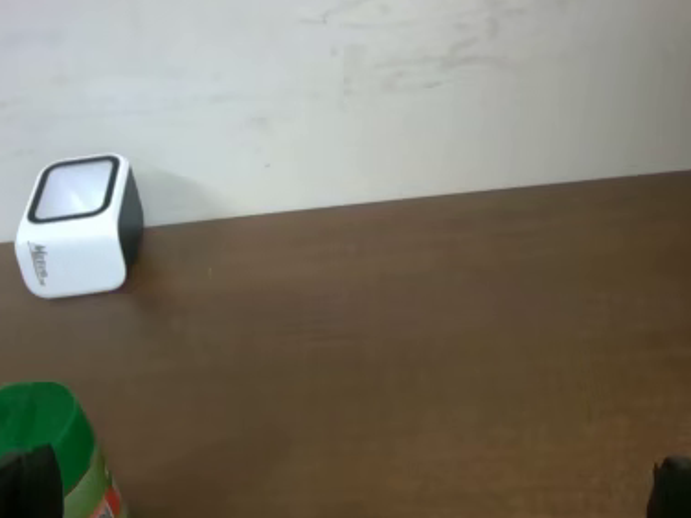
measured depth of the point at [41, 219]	513 mm
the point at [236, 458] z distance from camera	334 mm
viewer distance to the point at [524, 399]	350 mm
